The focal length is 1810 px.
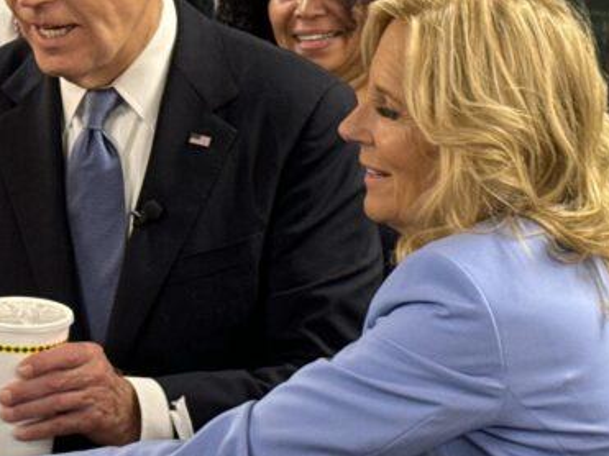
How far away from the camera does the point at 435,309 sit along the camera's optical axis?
204 centimetres

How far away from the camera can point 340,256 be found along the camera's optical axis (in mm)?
2469

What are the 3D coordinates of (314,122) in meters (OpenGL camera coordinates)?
(0.01, 0.15, -2.49)

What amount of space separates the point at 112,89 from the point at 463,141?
602mm

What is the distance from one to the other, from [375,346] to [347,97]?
59cm

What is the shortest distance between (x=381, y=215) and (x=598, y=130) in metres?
0.28

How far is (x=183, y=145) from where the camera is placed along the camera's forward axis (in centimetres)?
245

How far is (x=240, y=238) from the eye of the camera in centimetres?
244

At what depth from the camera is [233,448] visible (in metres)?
2.09

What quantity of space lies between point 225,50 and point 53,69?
0.88 feet

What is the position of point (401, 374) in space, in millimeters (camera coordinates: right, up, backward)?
(108, -164, -2036)

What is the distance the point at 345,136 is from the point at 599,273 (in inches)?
14.3

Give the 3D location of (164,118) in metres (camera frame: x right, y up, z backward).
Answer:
(-0.19, 0.15, -2.46)

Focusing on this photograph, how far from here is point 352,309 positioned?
246 centimetres

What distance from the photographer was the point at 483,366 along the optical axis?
2.02 metres

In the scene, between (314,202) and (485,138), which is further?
(314,202)

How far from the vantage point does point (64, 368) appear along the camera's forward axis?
83.2 inches

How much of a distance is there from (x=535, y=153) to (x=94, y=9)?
2.12 feet

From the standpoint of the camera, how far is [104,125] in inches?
98.5

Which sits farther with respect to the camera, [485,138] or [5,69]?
[5,69]

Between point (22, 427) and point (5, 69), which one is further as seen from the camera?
point (5, 69)
